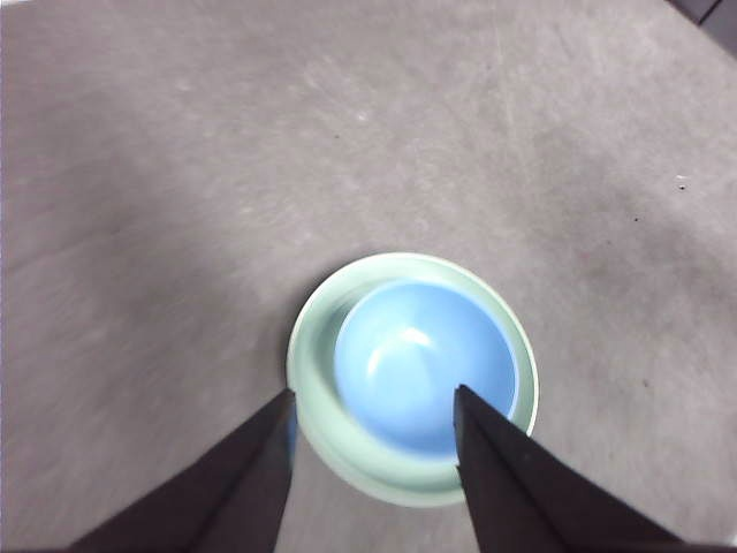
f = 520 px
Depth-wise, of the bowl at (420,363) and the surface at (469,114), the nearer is the bowl at (420,363).
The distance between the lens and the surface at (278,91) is 54 centimeters.
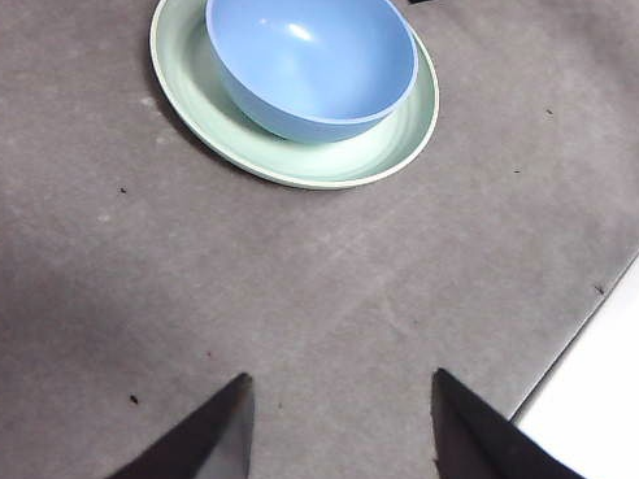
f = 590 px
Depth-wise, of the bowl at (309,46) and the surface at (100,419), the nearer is the surface at (100,419).
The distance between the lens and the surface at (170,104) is 39 centimeters.
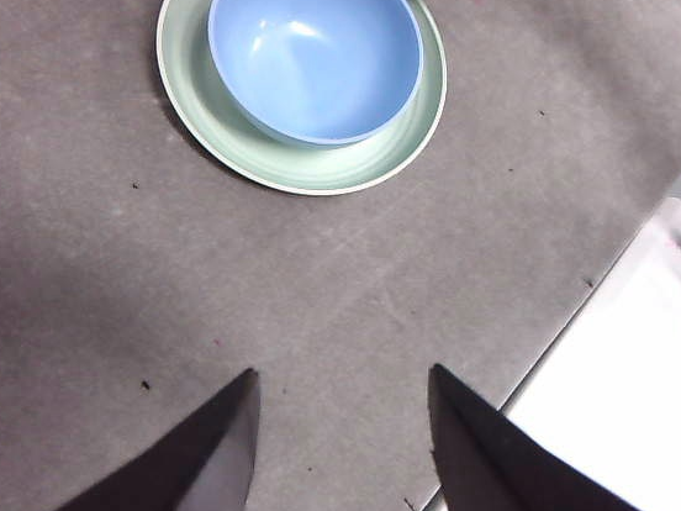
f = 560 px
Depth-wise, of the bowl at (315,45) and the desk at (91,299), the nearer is the desk.
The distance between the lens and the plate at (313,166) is 39 centimeters.
